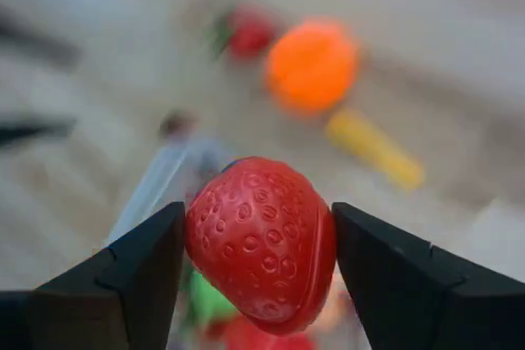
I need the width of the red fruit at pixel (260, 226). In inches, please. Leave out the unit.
1.7

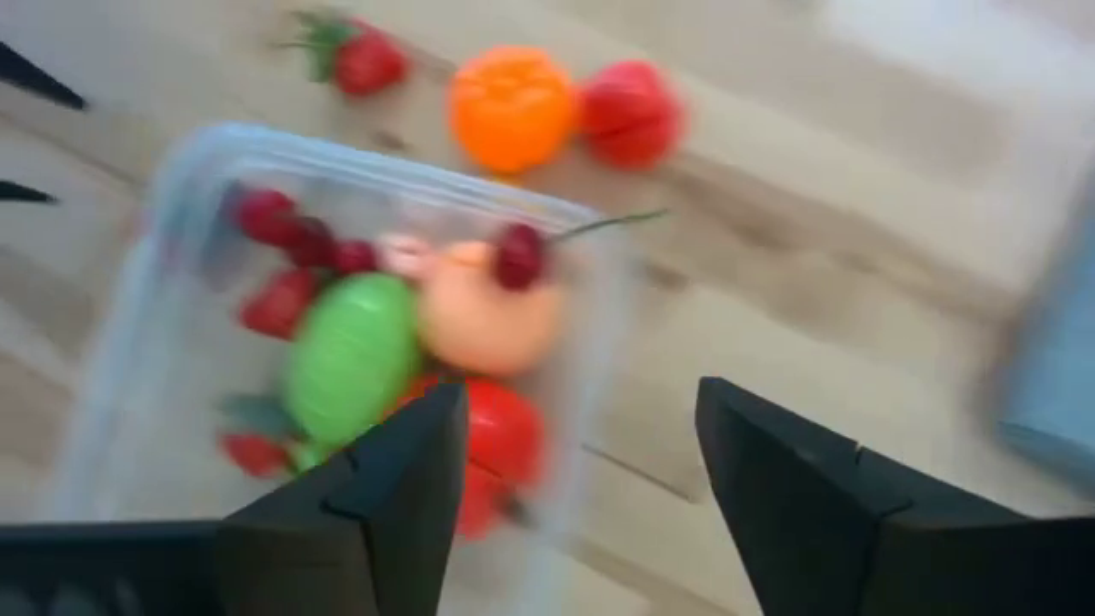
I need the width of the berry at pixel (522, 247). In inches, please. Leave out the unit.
0.7

